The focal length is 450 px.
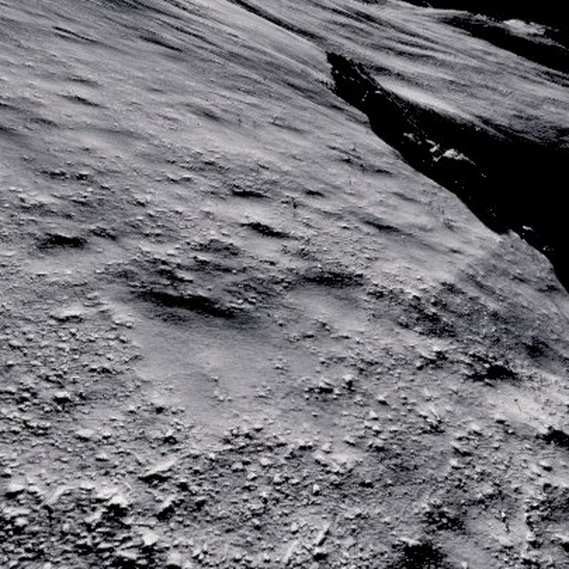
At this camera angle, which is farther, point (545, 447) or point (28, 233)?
point (28, 233)

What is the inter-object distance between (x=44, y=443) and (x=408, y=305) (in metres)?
3.93

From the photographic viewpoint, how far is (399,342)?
15.1 feet

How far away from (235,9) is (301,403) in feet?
86.1

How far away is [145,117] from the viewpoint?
7.92 m

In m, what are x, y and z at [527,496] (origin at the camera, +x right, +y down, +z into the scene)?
(1.96, 1.71, 3.36)

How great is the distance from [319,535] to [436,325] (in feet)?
10.5

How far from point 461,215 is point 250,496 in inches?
311

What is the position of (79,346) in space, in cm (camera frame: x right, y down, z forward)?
(-154, 48, 354)

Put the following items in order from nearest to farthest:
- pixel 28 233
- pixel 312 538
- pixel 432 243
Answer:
pixel 312 538
pixel 28 233
pixel 432 243

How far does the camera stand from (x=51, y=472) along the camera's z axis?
2701 millimetres

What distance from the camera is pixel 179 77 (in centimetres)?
1051

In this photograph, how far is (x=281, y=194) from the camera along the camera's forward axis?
7057 mm

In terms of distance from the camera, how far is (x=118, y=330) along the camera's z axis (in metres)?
3.77

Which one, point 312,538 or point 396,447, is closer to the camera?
point 312,538

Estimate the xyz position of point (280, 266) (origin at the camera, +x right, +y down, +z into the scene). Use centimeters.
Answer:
(-3, -20, 522)

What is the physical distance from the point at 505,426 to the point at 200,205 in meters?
4.33

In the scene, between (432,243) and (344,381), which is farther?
(432,243)

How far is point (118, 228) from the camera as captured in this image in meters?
5.00

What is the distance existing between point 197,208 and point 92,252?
1.62 metres

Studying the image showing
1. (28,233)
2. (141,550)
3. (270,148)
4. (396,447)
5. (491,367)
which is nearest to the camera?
(141,550)

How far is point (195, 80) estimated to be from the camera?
1075 cm

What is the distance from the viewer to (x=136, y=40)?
12.1m
